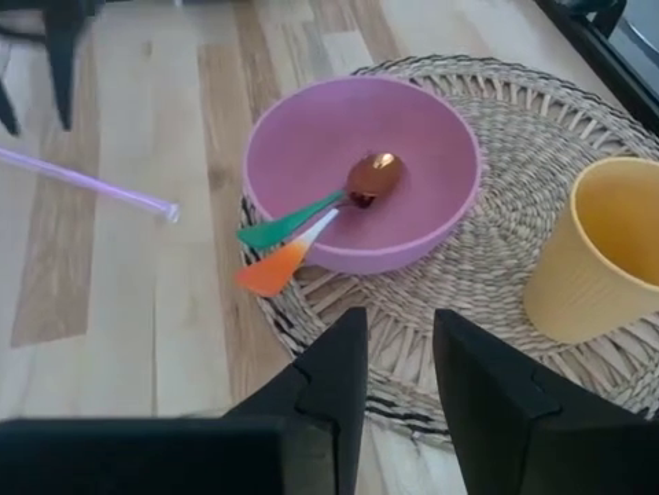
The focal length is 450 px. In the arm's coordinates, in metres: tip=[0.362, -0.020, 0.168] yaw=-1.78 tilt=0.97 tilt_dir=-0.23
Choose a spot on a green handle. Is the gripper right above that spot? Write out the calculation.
Green handle: pixel (262, 235)
Spot straight below the gripper: (366, 456)
Offset right in the picture ≈ -0.060 m
Offset up in the picture ≈ 0.095 m
Picture right, in the arm's axes = (cos(yaw), sin(yaw)) = (cos(-1.78), sin(-1.78)) = (-0.208, -0.978)
Picture up, in the arm's axes = (-sin(yaw), cos(yaw)) = (0.978, -0.208)
Move = offset right * picture right + offset up * picture up = -0.060 * (-0.208, -0.978) + 0.095 * (0.978, -0.208) = (0.105, 0.039) m
New position = tip + move = (0.362, -0.020) + (0.105, 0.039) = (0.467, 0.019) m
Length of the move = sqrt(0.105^2 + 0.039^2) = 0.112 m
Lined up (within 0.02 m)? 0.112 >= 0.02, so no
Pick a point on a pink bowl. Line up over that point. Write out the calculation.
Pink bowl: pixel (350, 117)
Spot straight below the gripper: (366, 456)
Offset right in the picture ≈ -0.015 m
Offset up in the picture ≈ 0.225 m
Picture right, in the arm's axes = (cos(yaw), sin(yaw)) = (cos(-1.78), sin(-1.78)) = (-0.208, -0.978)
Picture up, in the arm's axes = (-sin(yaw), cos(yaw)) = (0.978, -0.208)
Move = offset right * picture right + offset up * picture up = -0.015 * (-0.208, -0.978) + 0.225 * (0.978, -0.208) = (0.223, -0.032) m
New position = tip + move = (0.362, -0.020) + (0.223, -0.032) = (0.585, -0.052) m
Length of the move = sqrt(0.223^2 + (-0.032)^2) = 0.225 m
Lined up to begin with (within 0.02 m)? 0.225 >= 0.02, so no
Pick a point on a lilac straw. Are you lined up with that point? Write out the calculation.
Lilac straw: pixel (140, 200)
Spot straight below the gripper: (366, 456)
Offset right in the picture ≈ -0.180 m
Offset up in the picture ≈ 0.186 m
Picture right, in the arm's axes = (cos(yaw), sin(yaw)) = (cos(-1.78), sin(-1.78)) = (-0.208, -0.978)
Picture up, in the arm's axes = (-sin(yaw), cos(yaw)) = (0.978, -0.208)
Move = offset right * picture right + offset up * picture up = -0.180 * (-0.208, -0.978) + 0.186 * (0.978, -0.208) = (0.219, 0.137) m
New position = tip + move = (0.362, -0.020) + (0.219, 0.137) = (0.581, 0.117) m
Length of the move = sqrt(0.219^2 + 0.137^2) = 0.258 m
Lined up (within 0.02 m)? 0.258 >= 0.02, so no
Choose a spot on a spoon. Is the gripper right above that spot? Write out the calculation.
Spoon: pixel (265, 277)
Spot straight below the gripper: (366, 456)
Offset right in the picture ≈ -0.051 m
Offset up in the picture ≈ 0.058 m
Picture right, in the arm's axes = (cos(yaw), sin(yaw)) = (cos(-1.78), sin(-1.78)) = (-0.208, -0.978)
Picture up, in the arm's axes = (-sin(yaw), cos(yaw)) = (0.978, -0.208)
Move = offset right * picture right + offset up * picture up = -0.051 * (-0.208, -0.978) + 0.058 * (0.978, -0.208) = (0.067, 0.038) m
New position = tip + move = (0.362, -0.020) + (0.067, 0.038) = (0.429, 0.018) m
Length of the move = sqrt(0.067^2 + 0.038^2) = 0.077 m
Lined up (within 0.02 m)? 0.077 >= 0.02, so no
